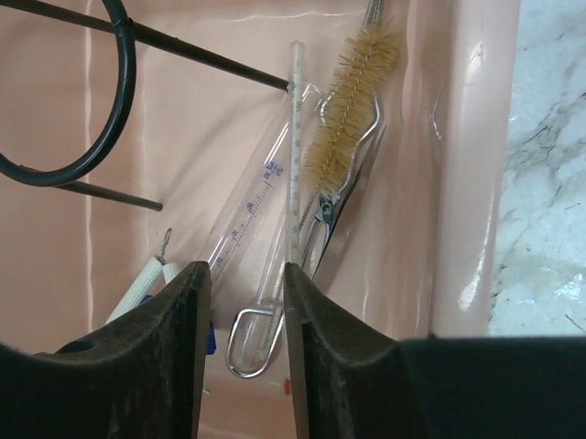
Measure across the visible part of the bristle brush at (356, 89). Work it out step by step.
Real size ≈ 9.1 cm
Opposite edges: (316, 192), (380, 29)
Size in the image = √((380 − 316)² + (192 − 29)²) = 175 px
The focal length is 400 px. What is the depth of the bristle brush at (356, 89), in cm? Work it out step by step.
Depth = focal length × real size / size in the image = 400 × 9.1 / 175 = 20.8 cm
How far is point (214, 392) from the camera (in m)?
0.259
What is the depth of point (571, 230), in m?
0.201
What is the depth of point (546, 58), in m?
0.196
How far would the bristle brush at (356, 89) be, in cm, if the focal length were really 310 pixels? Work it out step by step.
Depth = focal length × real size / size in the image = 310 × 9.1 / 175 = 16.1 cm
